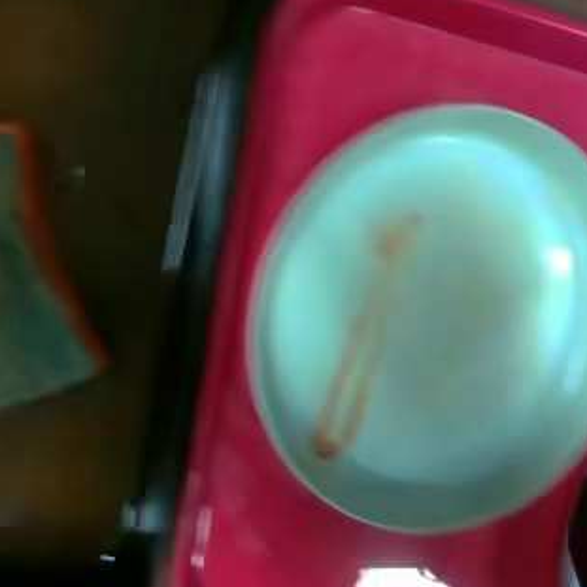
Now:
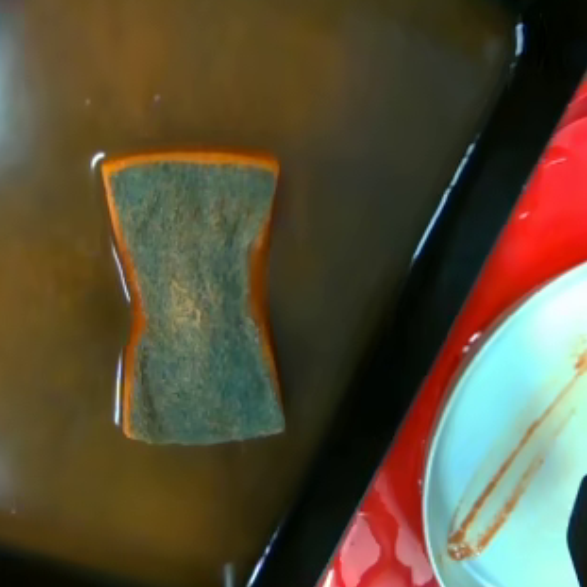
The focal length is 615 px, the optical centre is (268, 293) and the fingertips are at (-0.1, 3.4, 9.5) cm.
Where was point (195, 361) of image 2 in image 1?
out of view
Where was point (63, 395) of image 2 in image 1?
out of view
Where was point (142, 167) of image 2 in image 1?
out of view
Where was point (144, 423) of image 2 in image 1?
out of view
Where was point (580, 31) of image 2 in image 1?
out of view
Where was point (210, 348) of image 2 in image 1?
[0, 311]
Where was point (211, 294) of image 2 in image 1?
out of view
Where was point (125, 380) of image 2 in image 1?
out of view
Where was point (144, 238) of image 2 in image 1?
out of view
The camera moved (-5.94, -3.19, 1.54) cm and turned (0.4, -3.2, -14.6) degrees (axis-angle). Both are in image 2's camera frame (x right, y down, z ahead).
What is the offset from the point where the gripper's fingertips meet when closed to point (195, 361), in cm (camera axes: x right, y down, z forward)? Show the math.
Match in image 1: out of view, so can't triangulate
Estimated depth ≈ 20.0 cm
Right of the camera = (x - centre x) * depth / focal length = (195 - 268) * 20.0 / 615 = -2.4 cm
Down from the camera = (y - centre y) * depth / focal length = (361 - 293) * 20.0 / 615 = 2.2 cm
From the fingertips = (right, down, depth) - fingertips = (-2.4, 2.2, 20.0) - (-0.1, 3.4, 9.5) = (-2.3, -1.2, 10.5) cm
Between the fingers? no
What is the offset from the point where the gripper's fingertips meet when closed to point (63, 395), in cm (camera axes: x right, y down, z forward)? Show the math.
Match in image 1: out of view, so can't triangulate
Estimated depth ≈ 22.1 cm
Right of the camera = (x - centre x) * depth / focal length = (63 - 268) * 22.1 / 615 = -7.4 cm
Down from the camera = (y - centre y) * depth / focal length = (395 - 293) * 22.1 / 615 = 3.7 cm
From the fingertips = (right, down, depth) - fingertips = (-7.4, 3.7, 22.1) - (-0.1, 3.4, 9.5) = (-7.3, 0.3, 12.6) cm
Between the fingers? no
